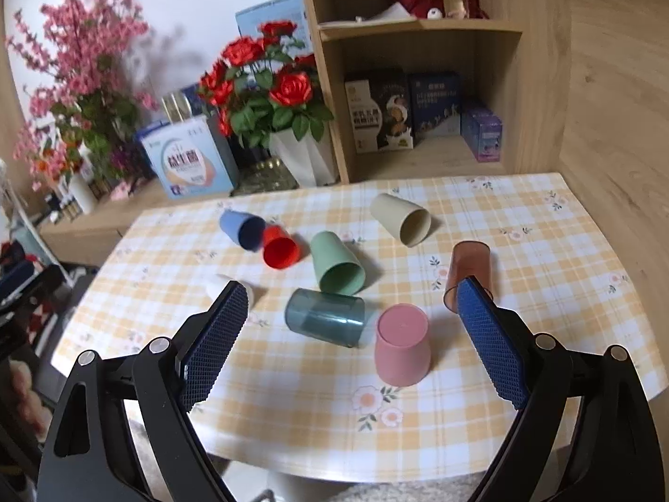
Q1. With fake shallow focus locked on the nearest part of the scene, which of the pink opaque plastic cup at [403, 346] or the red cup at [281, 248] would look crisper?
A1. The pink opaque plastic cup.

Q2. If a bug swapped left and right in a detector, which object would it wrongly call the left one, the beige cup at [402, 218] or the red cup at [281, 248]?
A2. The beige cup.

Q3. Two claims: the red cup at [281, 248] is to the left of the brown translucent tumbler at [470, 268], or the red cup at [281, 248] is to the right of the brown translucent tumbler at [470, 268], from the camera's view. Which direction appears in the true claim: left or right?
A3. Left.

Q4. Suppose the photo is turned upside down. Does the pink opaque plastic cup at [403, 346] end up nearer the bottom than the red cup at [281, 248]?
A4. No.

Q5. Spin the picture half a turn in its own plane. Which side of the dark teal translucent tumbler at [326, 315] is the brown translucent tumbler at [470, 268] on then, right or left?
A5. Left.

